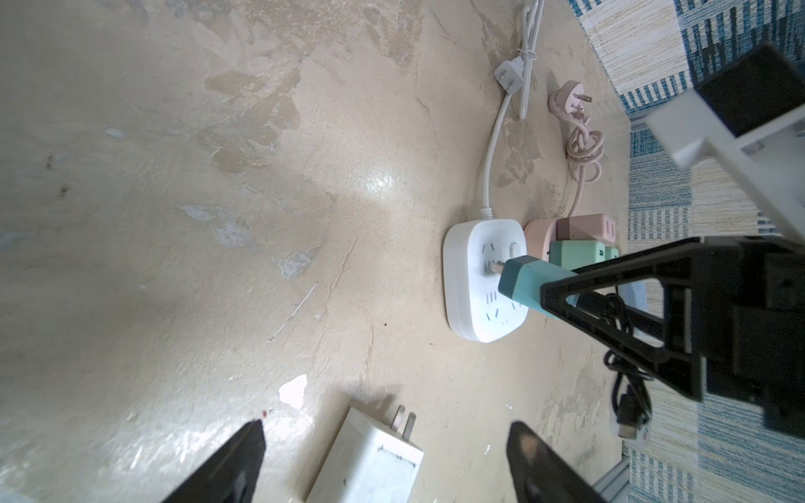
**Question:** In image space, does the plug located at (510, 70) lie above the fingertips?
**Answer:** yes

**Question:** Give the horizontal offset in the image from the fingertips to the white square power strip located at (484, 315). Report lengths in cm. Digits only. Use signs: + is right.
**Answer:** 8.4

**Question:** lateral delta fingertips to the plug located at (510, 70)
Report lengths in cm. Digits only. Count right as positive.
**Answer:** 13.8

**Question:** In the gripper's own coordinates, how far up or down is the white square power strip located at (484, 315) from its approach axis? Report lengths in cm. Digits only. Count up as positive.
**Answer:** -6.8

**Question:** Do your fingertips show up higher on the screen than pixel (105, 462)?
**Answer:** yes

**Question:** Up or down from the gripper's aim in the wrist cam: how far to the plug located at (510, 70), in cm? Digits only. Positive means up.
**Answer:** 10.7

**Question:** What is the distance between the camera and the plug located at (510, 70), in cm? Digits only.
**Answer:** 30.4

